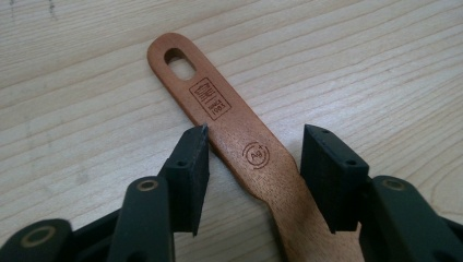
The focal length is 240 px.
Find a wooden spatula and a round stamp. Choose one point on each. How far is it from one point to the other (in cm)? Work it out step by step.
Wooden spatula: pixel (240, 147), depth ≈ 10.5 cm
Round stamp: pixel (257, 154), depth ≈ 10.4 cm
Gap across the image ≈ 0.8 cm
Depth gap = 10.5 - 10.4 = 0.1 cm
Total distance = √(gap across the image² + depth gap²) = √(0.8² + 0.1²) = 0.8 cm
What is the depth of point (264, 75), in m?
0.125
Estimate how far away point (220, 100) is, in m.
0.111
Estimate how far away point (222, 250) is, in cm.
10.1
